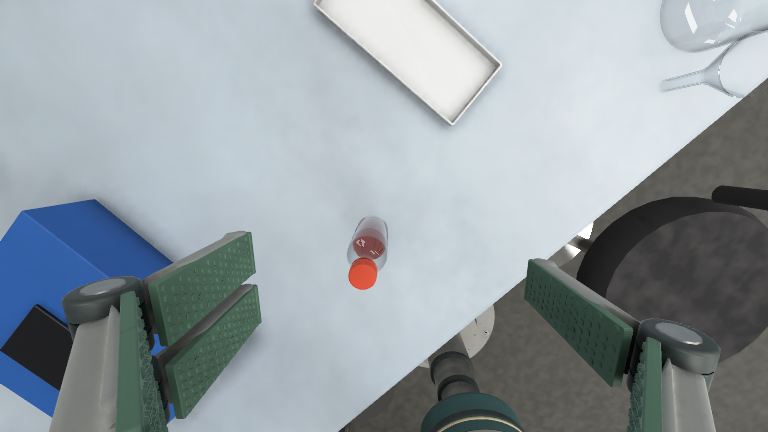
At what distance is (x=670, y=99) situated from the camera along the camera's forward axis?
0.388 metres

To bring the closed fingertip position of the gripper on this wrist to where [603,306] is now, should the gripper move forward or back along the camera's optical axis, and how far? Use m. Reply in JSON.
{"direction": "back", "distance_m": 0.055}

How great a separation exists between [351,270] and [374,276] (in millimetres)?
23

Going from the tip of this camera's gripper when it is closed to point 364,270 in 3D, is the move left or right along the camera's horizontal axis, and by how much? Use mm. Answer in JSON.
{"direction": "left", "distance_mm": 23}

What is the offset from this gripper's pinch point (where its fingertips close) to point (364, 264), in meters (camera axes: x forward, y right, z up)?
(0.098, -0.023, -0.008)

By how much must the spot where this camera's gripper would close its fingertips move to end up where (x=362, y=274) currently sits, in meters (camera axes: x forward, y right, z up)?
(0.100, -0.025, -0.018)

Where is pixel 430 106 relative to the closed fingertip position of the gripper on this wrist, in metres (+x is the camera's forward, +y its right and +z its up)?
(0.210, 0.060, 0.188)

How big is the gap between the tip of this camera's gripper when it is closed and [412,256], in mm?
280

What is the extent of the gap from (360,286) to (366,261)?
2.5 centimetres

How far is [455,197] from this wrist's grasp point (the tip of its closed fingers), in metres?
0.281

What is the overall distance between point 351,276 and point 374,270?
23 mm

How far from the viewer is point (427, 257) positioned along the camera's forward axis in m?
0.447

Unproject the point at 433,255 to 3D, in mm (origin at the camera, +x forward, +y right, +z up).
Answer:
(446, 79, -63)

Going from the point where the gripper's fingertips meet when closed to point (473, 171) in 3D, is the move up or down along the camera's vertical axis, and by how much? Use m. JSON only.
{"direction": "up", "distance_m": 0.104}

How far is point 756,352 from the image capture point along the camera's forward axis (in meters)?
1.432

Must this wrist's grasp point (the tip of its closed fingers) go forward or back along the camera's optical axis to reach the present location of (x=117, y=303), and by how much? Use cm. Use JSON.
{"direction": "back", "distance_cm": 7.9}

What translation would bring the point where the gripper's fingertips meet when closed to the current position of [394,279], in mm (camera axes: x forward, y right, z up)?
(285, 13, -65)

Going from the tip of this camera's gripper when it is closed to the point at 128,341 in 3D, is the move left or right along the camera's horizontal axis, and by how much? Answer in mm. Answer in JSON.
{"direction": "left", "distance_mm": 68}

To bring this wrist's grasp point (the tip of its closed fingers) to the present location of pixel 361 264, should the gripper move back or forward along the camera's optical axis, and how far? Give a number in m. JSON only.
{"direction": "forward", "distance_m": 0.098}

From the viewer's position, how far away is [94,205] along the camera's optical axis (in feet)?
1.394
